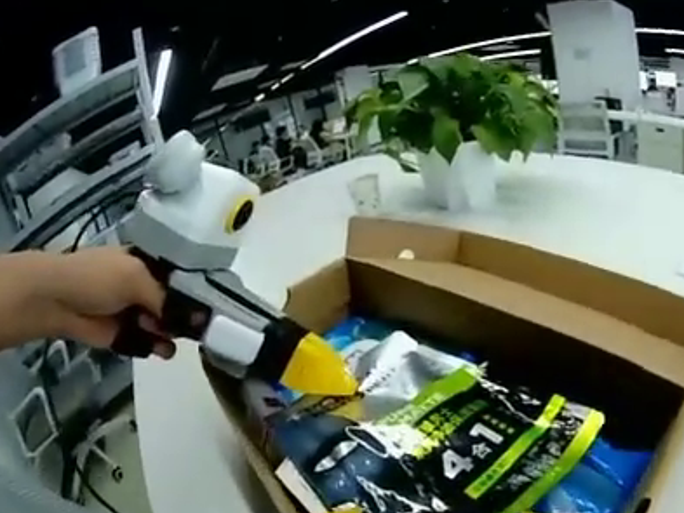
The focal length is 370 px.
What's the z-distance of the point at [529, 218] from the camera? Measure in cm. About 54.2 cm
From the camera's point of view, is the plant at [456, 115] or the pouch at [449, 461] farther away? The plant
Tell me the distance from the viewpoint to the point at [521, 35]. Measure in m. About 4.622 m
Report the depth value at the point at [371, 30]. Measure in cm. About 507.8 cm
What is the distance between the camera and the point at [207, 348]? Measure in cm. About 19.6 cm
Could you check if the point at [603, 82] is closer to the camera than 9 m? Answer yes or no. Yes
